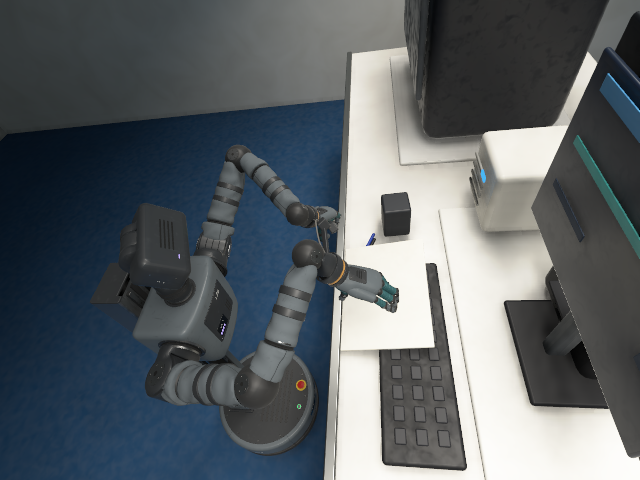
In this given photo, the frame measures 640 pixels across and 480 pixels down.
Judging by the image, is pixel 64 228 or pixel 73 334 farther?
pixel 64 228

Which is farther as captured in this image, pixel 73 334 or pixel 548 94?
pixel 73 334

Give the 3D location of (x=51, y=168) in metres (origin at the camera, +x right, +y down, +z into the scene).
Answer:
(-2.631, -0.701, 3.445)

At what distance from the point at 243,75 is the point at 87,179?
5.673 feet

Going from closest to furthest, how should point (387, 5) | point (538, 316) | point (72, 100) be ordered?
point (538, 316)
point (387, 5)
point (72, 100)

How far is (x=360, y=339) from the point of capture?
1.00 m

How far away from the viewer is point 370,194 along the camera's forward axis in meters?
1.38

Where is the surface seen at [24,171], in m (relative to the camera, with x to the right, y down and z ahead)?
(-2.931, -0.680, 3.488)

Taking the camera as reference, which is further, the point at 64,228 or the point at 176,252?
the point at 64,228

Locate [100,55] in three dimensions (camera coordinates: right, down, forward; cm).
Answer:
(-201.2, -169.1, 322.3)

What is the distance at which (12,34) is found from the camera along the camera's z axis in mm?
3129

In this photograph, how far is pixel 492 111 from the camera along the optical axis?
133.3 centimetres

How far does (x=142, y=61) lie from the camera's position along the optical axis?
3238mm

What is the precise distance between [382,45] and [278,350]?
3.05 m

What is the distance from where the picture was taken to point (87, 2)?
2877mm

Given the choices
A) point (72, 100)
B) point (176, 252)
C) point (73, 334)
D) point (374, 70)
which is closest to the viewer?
point (176, 252)

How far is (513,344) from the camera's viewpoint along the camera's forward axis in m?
0.94

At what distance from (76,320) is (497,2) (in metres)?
2.74

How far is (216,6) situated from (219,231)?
267.8cm

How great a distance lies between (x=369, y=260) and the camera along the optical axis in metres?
1.16

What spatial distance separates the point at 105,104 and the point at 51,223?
4.738 ft

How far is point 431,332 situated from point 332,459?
1.319 feet

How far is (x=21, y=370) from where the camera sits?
6.965 ft
